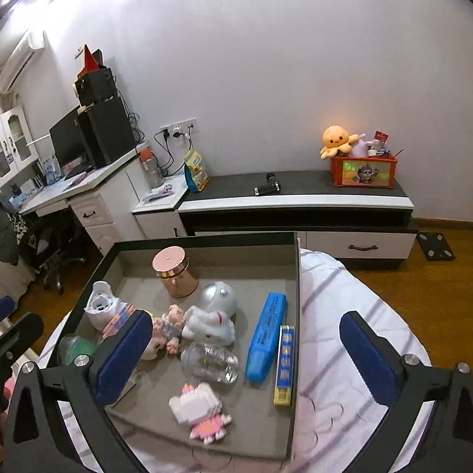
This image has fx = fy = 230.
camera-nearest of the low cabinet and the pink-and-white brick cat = the pink-and-white brick cat
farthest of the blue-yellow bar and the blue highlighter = the blue highlighter
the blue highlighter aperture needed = 0.026 m
